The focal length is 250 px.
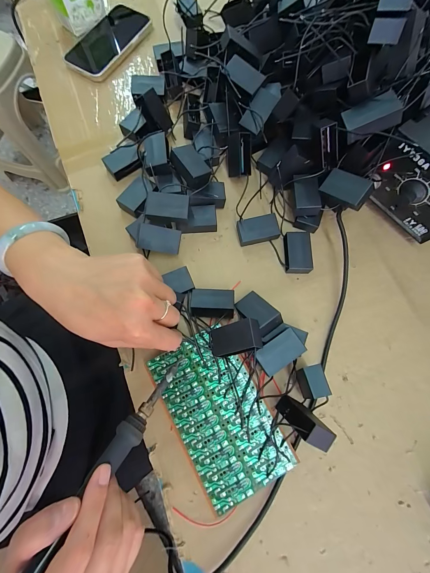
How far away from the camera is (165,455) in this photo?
259mm

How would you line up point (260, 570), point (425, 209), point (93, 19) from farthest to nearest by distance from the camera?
1. point (93, 19)
2. point (425, 209)
3. point (260, 570)

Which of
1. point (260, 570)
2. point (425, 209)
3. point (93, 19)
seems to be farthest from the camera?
point (93, 19)

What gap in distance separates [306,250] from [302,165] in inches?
4.11

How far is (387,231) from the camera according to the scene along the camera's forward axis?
328mm

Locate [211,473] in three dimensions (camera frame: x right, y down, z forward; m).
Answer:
(-0.003, 0.182, 0.248)

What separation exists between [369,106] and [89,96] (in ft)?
1.241

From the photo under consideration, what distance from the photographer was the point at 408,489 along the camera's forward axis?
255 mm

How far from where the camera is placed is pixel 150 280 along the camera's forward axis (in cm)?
20.8

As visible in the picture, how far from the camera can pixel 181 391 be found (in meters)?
0.266

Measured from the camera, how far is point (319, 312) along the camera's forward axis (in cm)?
30.2

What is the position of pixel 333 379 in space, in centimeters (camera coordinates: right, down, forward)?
(13.1, 10.3, 28.1)

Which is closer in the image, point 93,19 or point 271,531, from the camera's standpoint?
point 271,531

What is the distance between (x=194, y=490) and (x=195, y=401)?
0.084m

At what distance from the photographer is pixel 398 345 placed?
29.3 cm

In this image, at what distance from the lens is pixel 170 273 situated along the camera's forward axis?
0.963ft

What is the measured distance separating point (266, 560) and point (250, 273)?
283 mm

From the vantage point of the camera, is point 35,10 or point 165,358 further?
point 35,10

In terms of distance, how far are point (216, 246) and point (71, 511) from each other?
0.893 ft

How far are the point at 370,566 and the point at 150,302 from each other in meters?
0.320

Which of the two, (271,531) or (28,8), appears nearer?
(271,531)

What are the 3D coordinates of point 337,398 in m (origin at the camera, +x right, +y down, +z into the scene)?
(0.133, 0.122, 0.276)

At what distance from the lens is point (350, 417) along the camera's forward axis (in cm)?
27.2
